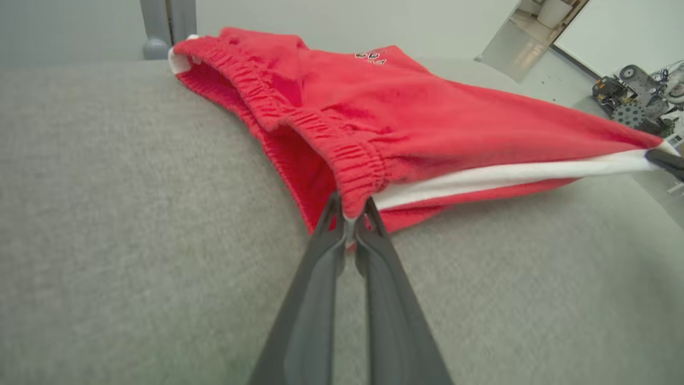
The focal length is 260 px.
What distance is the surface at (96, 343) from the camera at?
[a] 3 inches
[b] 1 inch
a
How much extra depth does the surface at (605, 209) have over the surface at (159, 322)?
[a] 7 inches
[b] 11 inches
a
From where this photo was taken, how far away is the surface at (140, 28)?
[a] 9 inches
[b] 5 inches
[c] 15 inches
c
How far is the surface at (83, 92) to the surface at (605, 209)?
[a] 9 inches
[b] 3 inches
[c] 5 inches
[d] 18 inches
d
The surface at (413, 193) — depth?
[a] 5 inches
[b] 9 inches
a
